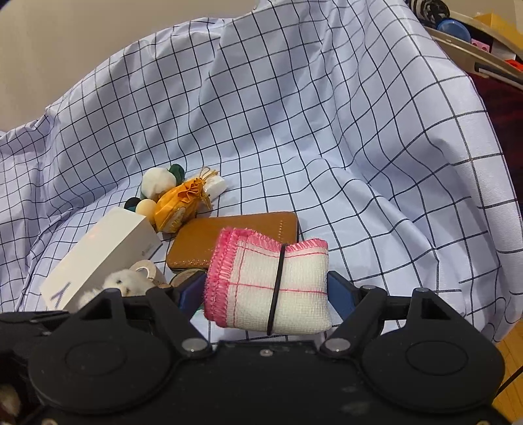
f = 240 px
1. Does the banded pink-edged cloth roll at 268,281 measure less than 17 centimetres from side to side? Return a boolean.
true
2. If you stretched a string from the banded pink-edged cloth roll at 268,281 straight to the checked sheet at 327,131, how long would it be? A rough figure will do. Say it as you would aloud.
thirty-two centimetres
